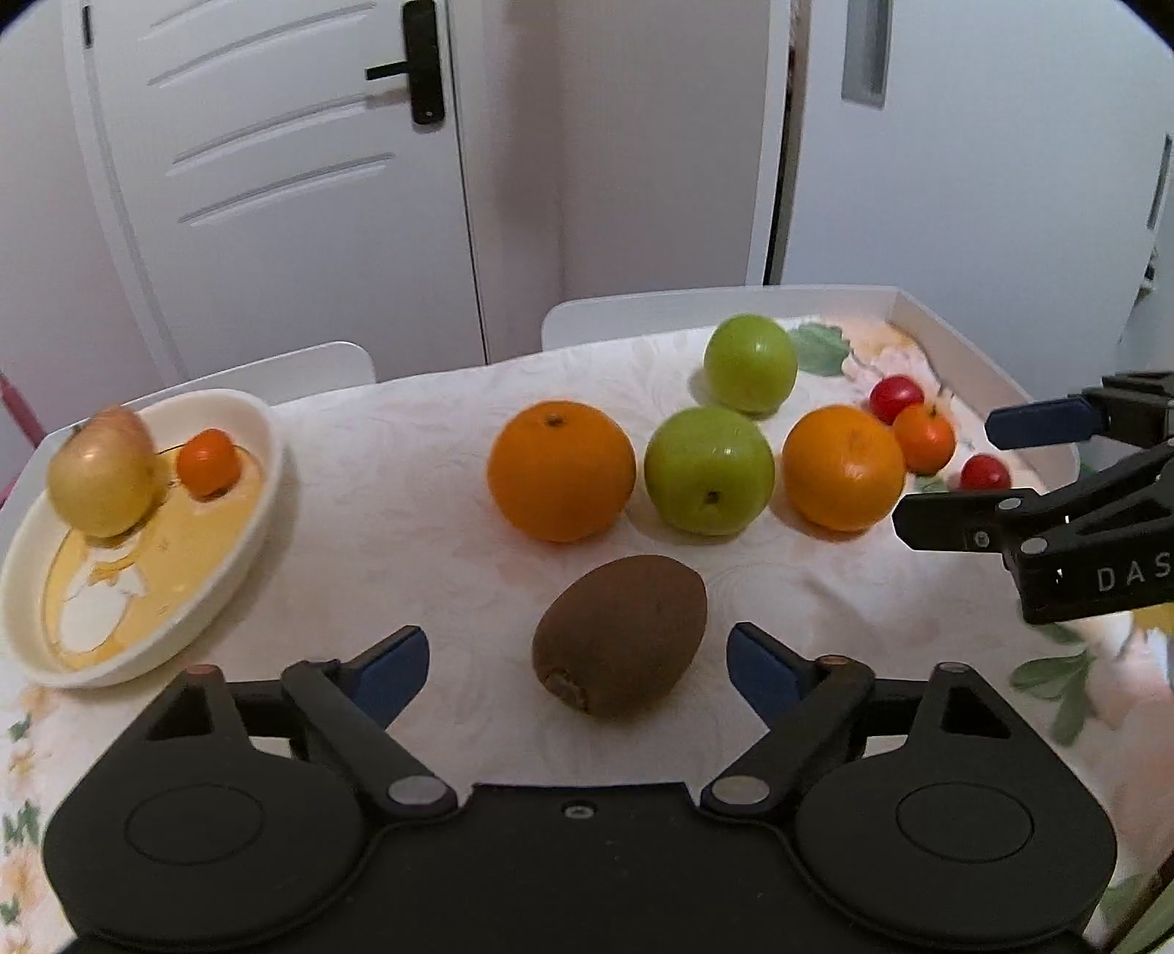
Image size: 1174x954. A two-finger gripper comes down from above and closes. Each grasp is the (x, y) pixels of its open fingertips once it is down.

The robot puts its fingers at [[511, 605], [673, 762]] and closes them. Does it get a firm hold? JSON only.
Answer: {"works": true}

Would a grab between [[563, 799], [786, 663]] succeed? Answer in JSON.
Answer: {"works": false, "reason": "misses"}

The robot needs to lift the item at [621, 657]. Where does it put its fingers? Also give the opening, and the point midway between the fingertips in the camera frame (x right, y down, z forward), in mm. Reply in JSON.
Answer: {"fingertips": [[520, 721], [713, 581]], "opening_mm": 89, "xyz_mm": [16, 48, 186]}

